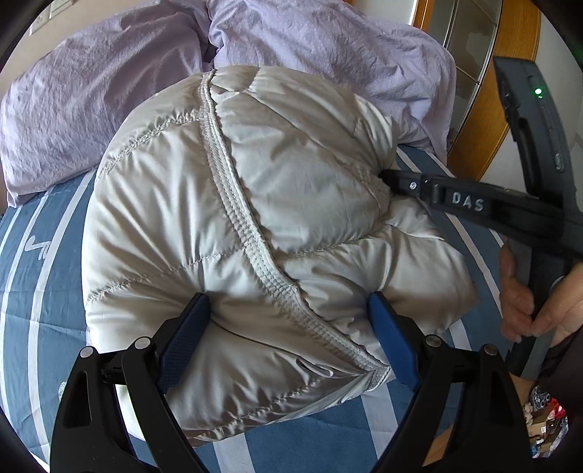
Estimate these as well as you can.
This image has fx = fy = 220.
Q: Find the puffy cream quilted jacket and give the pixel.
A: x=233, y=233
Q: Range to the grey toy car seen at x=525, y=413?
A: I can't spot any grey toy car.
